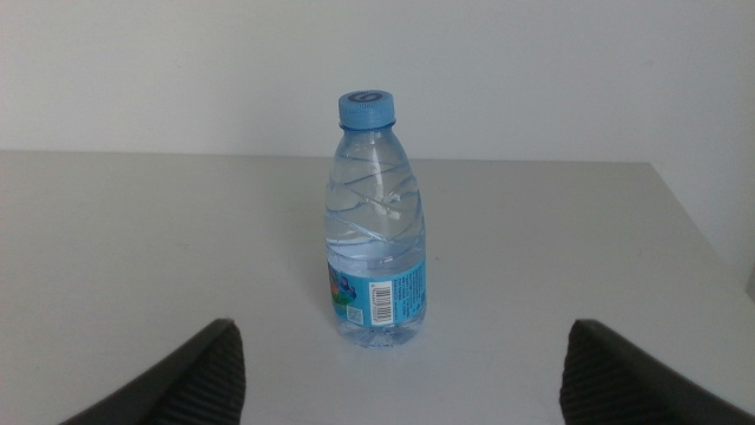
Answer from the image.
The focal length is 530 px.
What's the sideways correction so the jaws line up with the bottle at (375, 224)? Left 0.3 inches.
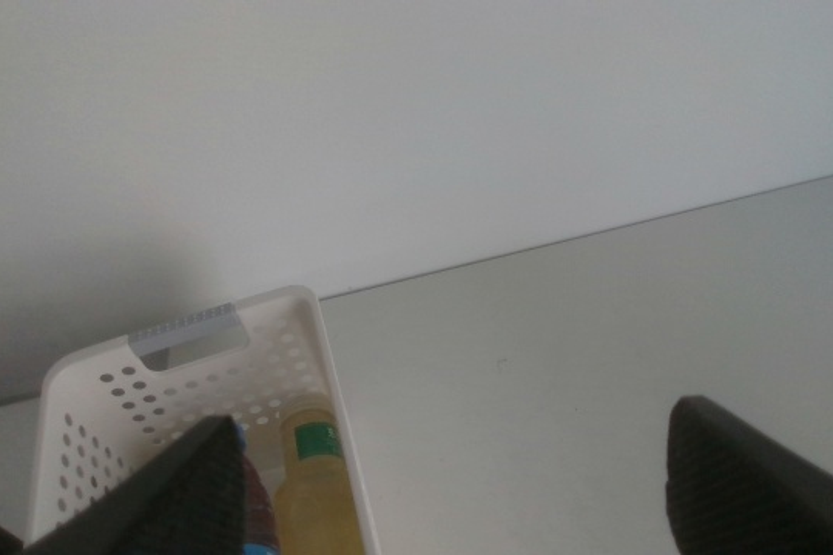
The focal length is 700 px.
What's the sideways correction so the jaws line up with the yellow tea bottle at (317, 478)? Left 3.5 inches.
